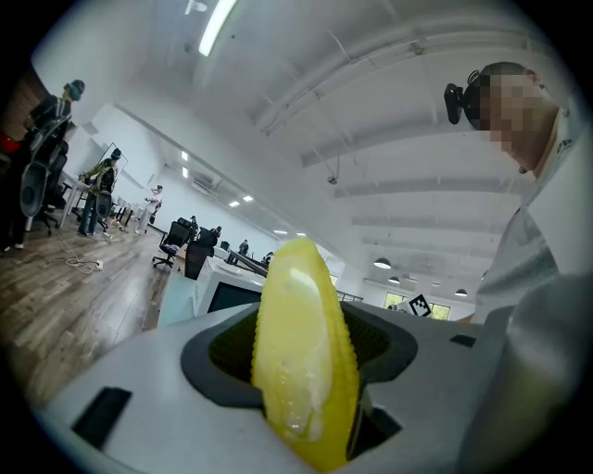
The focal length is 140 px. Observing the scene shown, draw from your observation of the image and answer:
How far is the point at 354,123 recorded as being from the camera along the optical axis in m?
1.962

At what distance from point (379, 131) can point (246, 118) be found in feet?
8.268

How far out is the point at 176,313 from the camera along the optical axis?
450 millimetres

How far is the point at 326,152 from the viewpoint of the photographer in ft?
9.030

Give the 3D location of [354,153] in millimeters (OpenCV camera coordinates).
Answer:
(1165, -1728, 2519)

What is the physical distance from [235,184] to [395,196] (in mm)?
3812

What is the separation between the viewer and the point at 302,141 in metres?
2.717

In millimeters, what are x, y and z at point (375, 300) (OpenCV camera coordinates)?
(3686, 3015, 5802)

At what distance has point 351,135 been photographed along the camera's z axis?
2.228 metres

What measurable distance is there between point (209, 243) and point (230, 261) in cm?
111.5

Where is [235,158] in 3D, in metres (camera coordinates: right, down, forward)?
(-1.149, -1.455, 2.281)

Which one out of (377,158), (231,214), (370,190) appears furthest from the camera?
(231,214)

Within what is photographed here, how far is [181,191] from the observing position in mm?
4881

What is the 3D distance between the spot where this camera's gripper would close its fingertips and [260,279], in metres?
0.790

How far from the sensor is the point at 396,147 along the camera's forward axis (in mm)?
2040

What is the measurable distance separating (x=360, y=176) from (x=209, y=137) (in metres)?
3.357

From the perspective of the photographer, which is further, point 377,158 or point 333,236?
point 333,236

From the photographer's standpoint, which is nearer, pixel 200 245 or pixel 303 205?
pixel 200 245

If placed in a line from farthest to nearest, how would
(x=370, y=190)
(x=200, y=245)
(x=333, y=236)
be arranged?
(x=333, y=236) > (x=370, y=190) > (x=200, y=245)

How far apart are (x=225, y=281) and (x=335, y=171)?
3411mm

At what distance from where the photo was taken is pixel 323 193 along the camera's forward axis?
4.047 meters

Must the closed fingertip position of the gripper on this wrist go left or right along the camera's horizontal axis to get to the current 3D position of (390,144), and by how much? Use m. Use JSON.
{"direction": "right", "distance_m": 1.686}

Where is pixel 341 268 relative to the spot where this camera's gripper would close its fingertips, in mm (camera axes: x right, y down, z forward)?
(1850, 1275, 5628)

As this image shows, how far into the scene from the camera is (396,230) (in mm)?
4290

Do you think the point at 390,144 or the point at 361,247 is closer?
the point at 390,144

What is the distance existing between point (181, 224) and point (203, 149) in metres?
1.871

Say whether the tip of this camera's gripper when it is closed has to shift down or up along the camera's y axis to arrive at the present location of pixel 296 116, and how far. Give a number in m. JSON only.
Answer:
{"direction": "up", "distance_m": 2.100}
